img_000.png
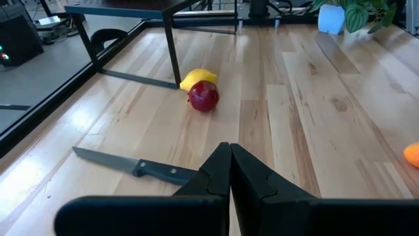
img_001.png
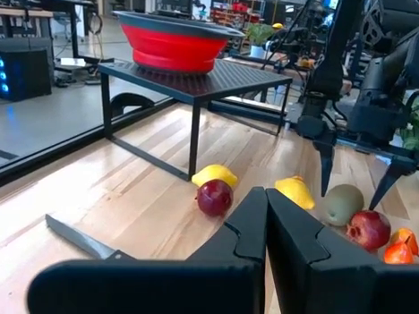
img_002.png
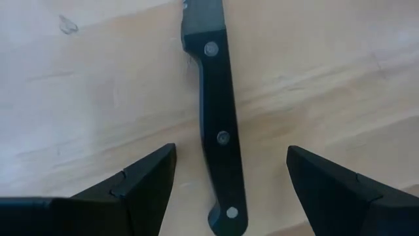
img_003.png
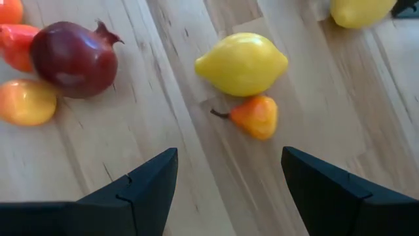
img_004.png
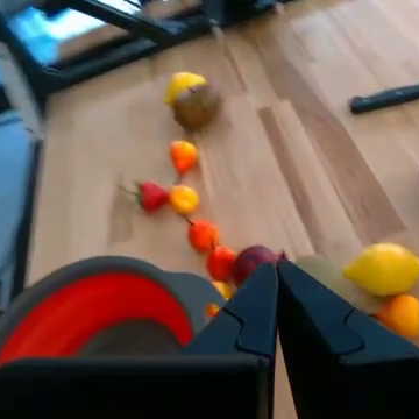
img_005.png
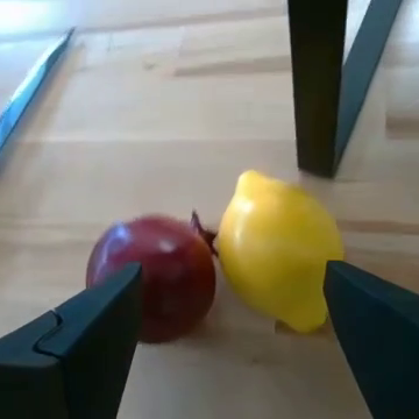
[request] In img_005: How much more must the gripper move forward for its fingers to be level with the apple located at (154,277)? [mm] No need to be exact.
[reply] 13 millimeters
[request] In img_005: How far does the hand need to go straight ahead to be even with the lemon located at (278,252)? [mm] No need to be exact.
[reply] 16 millimeters
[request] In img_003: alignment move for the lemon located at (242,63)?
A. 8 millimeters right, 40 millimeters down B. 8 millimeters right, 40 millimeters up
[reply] B. 8 millimeters right, 40 millimeters up
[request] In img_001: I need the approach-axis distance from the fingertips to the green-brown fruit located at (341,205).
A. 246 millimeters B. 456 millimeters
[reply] A. 246 millimeters
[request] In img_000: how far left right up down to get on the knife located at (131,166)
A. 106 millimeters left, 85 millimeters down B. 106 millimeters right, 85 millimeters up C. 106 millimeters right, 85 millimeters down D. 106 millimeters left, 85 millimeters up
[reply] A. 106 millimeters left, 85 millimeters down
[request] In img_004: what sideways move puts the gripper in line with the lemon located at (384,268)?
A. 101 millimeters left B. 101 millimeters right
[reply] B. 101 millimeters right
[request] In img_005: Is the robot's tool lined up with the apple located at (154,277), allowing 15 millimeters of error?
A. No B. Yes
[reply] A. No
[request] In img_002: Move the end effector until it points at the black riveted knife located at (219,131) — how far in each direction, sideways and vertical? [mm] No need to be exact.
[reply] 6 millimeters left, 19 millimeters up
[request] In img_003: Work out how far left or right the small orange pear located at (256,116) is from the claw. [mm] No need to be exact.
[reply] 19 millimeters right
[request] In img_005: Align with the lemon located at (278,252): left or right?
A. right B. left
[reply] A. right
